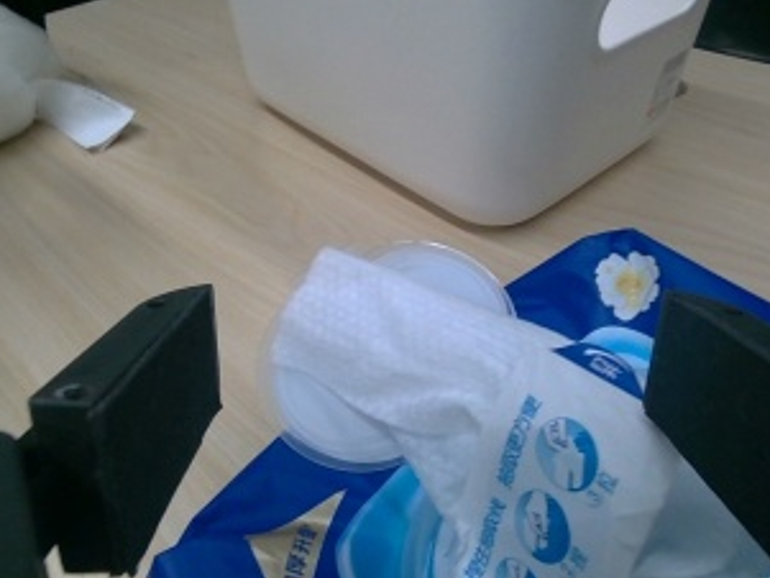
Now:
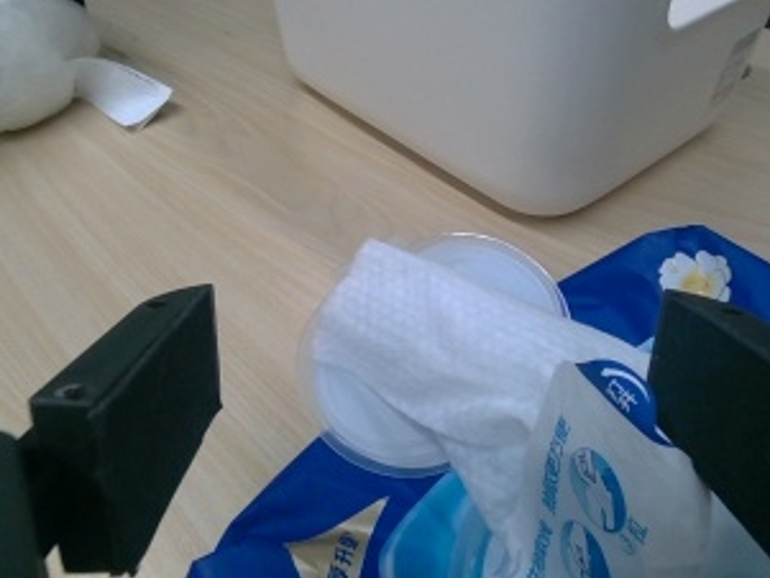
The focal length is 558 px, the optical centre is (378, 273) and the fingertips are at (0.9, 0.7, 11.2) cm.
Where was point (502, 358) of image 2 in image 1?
[449, 353]
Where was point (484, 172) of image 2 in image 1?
[438, 186]
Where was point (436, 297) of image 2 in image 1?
[387, 300]
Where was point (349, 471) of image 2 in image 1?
[308, 468]
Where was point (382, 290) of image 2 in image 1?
[337, 294]
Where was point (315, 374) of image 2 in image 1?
[275, 377]
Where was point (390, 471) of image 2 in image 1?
[346, 466]
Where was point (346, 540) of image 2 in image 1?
[305, 531]
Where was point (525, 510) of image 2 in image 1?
[473, 493]
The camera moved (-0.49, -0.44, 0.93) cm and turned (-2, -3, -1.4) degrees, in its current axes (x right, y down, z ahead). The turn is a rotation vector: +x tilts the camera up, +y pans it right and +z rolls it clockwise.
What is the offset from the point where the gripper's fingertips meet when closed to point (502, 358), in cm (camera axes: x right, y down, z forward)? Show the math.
Same point in image 1: (449, 353)
Lens distortion: small
Without the rotation = (449, 353) rotated by (2, 3, 1.4) degrees = (477, 336)
Parallax in x = 477 - 502 = -25 px
Pixels from centre = 477 - 378 = 99 px
Depth = (focal length · move right - pixels from centre · move ahead) / parallax = (558 · (-0.49) - 99 · 0.93) / (-25) = (-273.42 - 92.07) / (-25) = -365.49 / (-25) = 14.6 cm
Right of the camera = (x - centre x) · depth / focal length = (502 - 378) · 14.6 / 558 = 3.2 cm
Down from the camera = (y - centre y) · depth / focal length = (358 - 273) · 14.6 / 558 = 2.2 cm
Offset = (right, down, depth) - fingertips = (3.2, 2.2, 14.6) - (0.9, 0.7, 11.2) = (2.3, 1.5, 3.4) cm
Would closing now pinch that exact spot? no
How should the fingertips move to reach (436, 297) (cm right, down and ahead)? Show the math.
Same point in image 1: (387, 300)
Lens distortion: small
Without the rotation = (387, 300) rotated by (2, 3, 1.4) degrees = (416, 281)
Parallax in x = 416 - 436 = -20 px
Pixels from centre = 416 - 378 = 38 px
Depth = (focal length · move right - pixels from centre · move ahead) / parallax = (558 · (-0.49) - 38 · 0.93) / (-20) = (-273.42 - 35.34) / (-20) = -308.76 / (-20) = 15.4 cm
Right of the camera = (x - centre x) · depth / focal length = (436 - 378) · 15.4 / 558 = 1.6 cm
Down from the camera = (y - centre y) · depth / focal length = (297 - 273) · 15.4 / 558 = 0.7 cm
Offset = (right, down, depth) - fingertips = (1.6, 0.7, 15.4) - (0.9, 0.7, 11.2) = (0.7, 0.0, 4.2) cm
Would closing now pinch that exact spot? no
